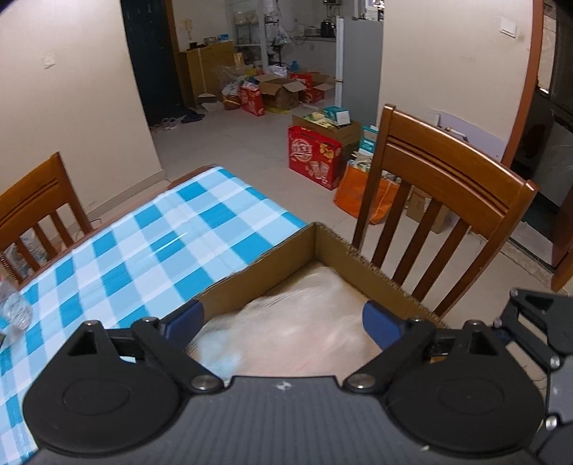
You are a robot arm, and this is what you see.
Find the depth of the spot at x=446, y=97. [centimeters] Approximately 108.3 centimeters.
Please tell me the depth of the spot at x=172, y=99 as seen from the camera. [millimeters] Approximately 3104 millimeters.
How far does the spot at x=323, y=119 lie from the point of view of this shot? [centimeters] Approximately 172.5 centimeters.
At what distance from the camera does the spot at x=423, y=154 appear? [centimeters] Approximately 49.8 centimeters.
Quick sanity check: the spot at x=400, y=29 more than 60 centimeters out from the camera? Yep.
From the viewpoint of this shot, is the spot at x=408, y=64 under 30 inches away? Nope.
